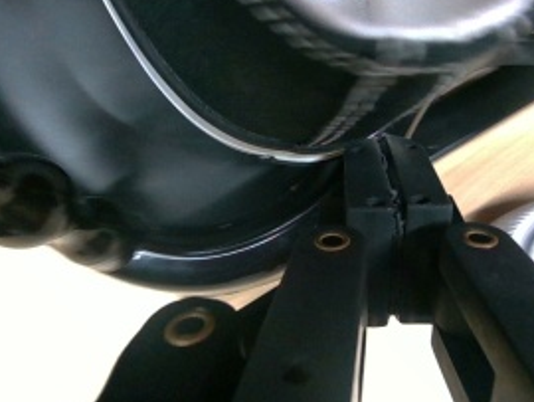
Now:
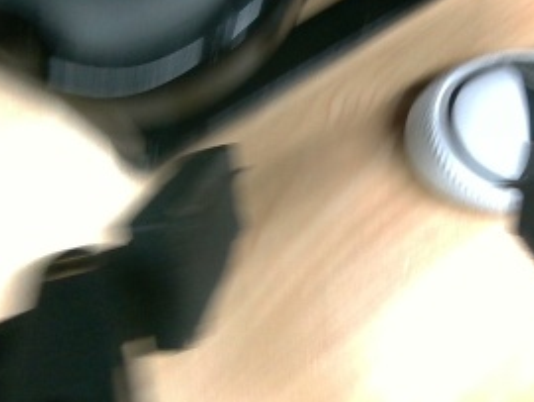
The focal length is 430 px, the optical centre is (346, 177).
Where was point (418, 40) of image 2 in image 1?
[485, 164]
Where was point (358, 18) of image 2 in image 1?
[426, 142]
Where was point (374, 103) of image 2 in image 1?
hidden
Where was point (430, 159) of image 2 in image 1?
hidden
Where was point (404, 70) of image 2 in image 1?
[470, 196]
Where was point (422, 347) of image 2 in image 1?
out of view
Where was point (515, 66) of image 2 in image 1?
out of view
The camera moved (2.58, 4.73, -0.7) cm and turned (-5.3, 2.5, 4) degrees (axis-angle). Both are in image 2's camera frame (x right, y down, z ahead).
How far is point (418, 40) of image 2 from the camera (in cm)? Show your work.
Match in image 1: (485, 164)
Lens distortion: small
With the camera's turn undone = (485, 164) rotated by (5.3, -2.5, -4) degrees = (463, 115)
Parallax in y = 115 − 40 = 75 px
Pixels from centre = 115 − 177 = -62 px
Depth = (focal length × move down − pixels from centre × move ahead) ÷ parallax = (430 × 4.73 − (-62) × (-0.7)) ÷ 75 = (2033.9 − 43.4) ÷ 75 = 1990.5 ÷ 75 = 26.5 cm
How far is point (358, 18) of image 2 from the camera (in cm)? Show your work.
Match in image 1: (426, 142)
Lens distortion: small
With the camera's turn undone = (426, 142) rotated by (5.3, -2.5, -4) degrees = (404, 97)
Parallax in y = 97 − 18 = 79 px
Pixels from centre = 97 − 177 = -80 px
Depth = (focal length × move down − pixels from centre × move ahead) ÷ parallax = (430 × 4.73 − (-80) × (-0.7)) ÷ 79 = (2033.9 − 56) ÷ 79 = 1977.9 ÷ 79 = 25.0 cm
